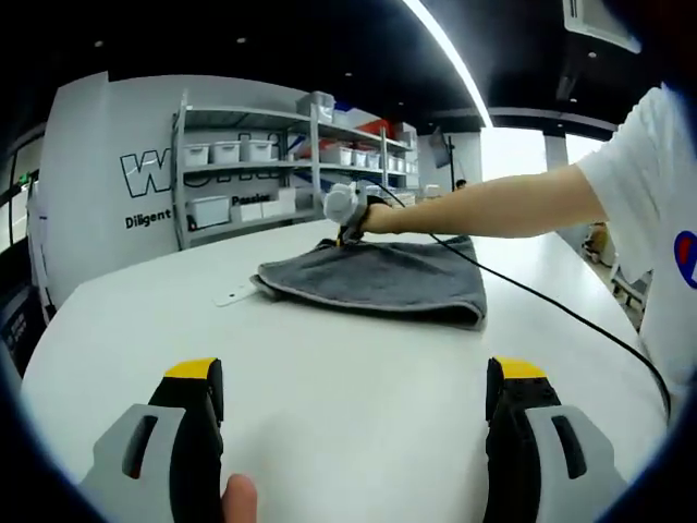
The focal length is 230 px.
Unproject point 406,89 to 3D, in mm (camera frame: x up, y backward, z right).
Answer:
(3222, -3371, 1005)

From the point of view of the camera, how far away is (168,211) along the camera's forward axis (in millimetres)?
1755

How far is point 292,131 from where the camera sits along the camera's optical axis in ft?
8.990

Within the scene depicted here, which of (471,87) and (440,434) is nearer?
(440,434)

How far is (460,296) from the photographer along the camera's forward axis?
0.250 m

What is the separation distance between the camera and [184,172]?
54.70 inches

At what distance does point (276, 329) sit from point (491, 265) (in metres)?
0.419

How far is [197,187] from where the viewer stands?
197.1cm

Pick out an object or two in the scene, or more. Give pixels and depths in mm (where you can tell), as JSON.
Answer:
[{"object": "white table", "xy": [327, 381], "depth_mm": 169}, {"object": "small white tag", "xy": [232, 293], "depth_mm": 339}, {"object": "black cable", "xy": [566, 311]}, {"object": "dark grey towel", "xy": [380, 278], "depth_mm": 346}]

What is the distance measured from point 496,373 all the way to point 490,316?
186 millimetres

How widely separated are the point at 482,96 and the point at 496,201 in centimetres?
511.8

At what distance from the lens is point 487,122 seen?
3888 millimetres

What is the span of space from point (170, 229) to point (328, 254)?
2.310 m

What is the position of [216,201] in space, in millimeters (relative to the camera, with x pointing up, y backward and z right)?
(575, -1857, -1292)

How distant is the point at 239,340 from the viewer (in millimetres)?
219

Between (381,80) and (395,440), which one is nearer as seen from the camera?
(395,440)

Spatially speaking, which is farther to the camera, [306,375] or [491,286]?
[491,286]

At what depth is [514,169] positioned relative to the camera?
4.582m
